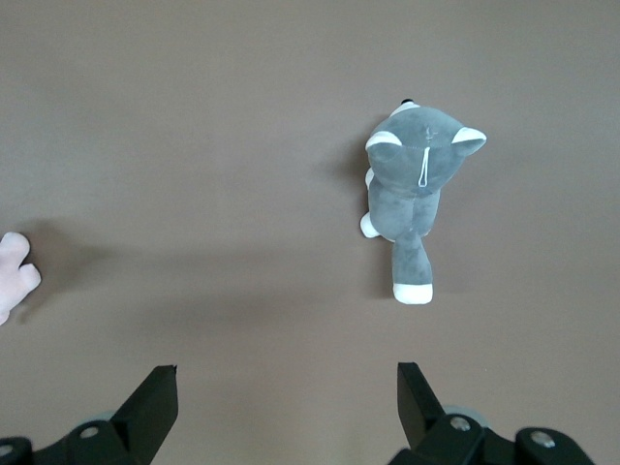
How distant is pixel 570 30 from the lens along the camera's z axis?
57.3 cm

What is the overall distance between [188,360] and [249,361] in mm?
101

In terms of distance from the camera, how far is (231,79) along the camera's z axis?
0.571 metres

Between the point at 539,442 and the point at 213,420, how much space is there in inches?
25.33

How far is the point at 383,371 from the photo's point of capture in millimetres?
630

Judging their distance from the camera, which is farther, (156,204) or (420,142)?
(156,204)

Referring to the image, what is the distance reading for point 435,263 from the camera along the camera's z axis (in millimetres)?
610

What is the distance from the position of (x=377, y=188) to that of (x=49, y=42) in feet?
1.762

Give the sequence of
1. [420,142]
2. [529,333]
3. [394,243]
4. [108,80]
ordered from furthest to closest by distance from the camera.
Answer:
[529,333] → [108,80] → [394,243] → [420,142]

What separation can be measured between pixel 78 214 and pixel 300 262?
360 mm

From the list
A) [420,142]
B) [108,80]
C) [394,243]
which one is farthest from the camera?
[108,80]

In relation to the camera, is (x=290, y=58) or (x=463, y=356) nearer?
(x=290, y=58)

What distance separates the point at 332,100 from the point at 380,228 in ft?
0.693

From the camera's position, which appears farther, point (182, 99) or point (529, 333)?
point (529, 333)

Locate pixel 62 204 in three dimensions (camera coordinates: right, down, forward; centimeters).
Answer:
(-39.5, -4.6, 58.7)

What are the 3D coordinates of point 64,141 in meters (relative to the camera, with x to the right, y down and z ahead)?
(-0.385, -0.143, 0.576)

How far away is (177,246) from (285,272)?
6.97 inches

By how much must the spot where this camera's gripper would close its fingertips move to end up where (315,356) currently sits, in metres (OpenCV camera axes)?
(0.015, 0.146, 0.461)

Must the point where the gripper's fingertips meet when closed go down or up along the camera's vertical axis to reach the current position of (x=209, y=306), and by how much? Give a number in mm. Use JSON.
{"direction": "down", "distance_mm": 59}

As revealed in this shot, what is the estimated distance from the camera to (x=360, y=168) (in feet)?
1.940

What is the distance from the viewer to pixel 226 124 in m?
0.579

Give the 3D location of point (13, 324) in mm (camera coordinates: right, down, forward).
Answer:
(-489, 147, 607)

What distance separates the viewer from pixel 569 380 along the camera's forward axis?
638mm

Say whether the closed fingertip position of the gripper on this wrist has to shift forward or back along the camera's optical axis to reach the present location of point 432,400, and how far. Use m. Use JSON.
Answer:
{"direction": "back", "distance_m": 0.047}

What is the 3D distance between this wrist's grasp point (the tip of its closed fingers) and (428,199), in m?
0.389

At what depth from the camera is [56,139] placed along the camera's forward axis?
575mm

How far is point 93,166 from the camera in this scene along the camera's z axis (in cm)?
58.1
